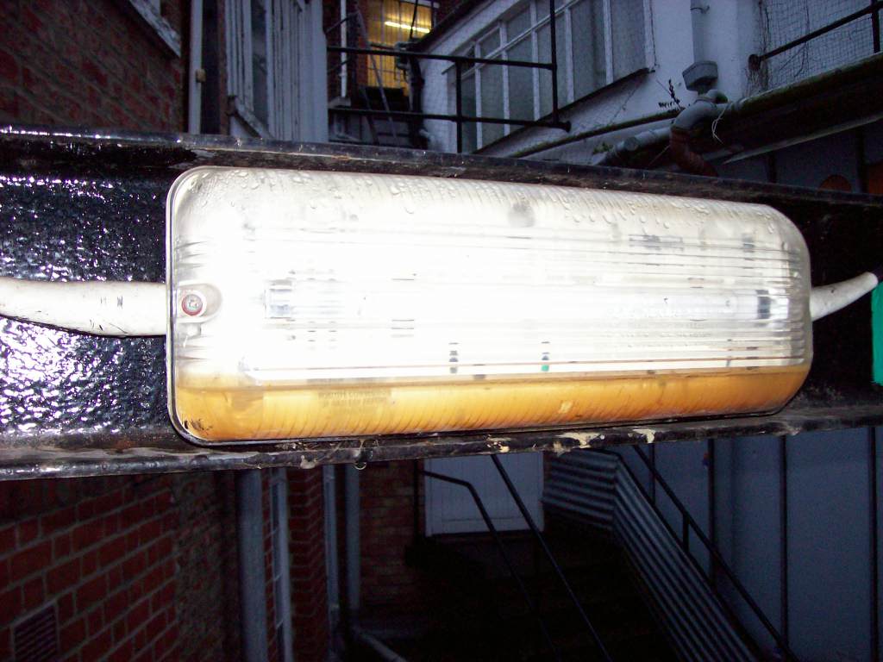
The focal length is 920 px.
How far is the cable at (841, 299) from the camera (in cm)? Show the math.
Opposite edges: (809, 307), (882, 275)
Physical span ≈ 5.4 cm
Span in the image = sqrt((882 - 809)^2 + (307 - 275)^2) = 80 px
Distance = focal length * physical span / span in the image = 920 * 5.4 / 80 = 62.1 cm
